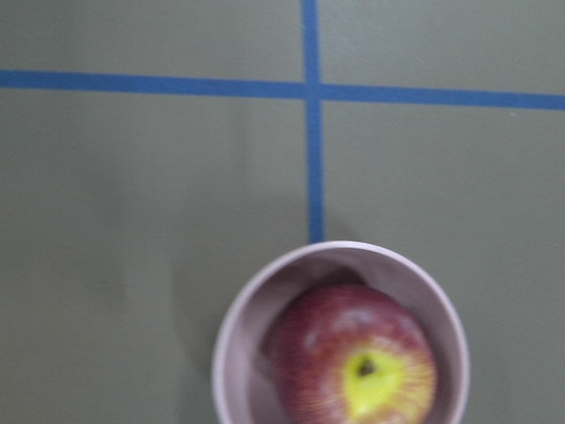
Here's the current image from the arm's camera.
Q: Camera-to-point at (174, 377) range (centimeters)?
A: roughly 23.2 centimetres
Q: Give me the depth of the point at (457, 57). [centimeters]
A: roughly 25.9 centimetres
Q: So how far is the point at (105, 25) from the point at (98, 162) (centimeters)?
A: roughly 7.8 centimetres
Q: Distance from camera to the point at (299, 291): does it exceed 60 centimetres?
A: no
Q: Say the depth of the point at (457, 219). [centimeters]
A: roughly 25.7 centimetres
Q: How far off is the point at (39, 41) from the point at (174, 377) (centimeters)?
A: roughly 20.2 centimetres
